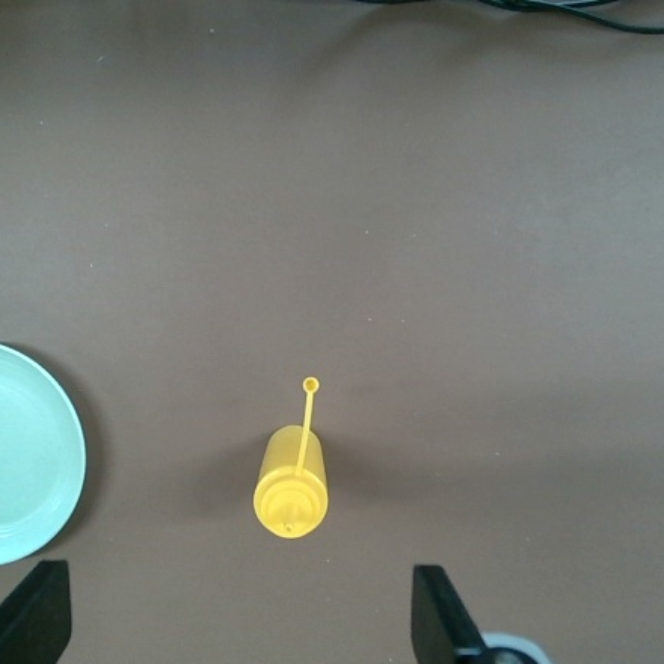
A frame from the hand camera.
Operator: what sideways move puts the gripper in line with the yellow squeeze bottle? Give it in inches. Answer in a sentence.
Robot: The side offset from the fingertips to the yellow squeeze bottle works out to 0.7in right.
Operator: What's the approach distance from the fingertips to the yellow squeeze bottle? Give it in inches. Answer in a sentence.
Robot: Only counting the approach direction, the yellow squeeze bottle is forward of the fingertip plane by 7.8in.
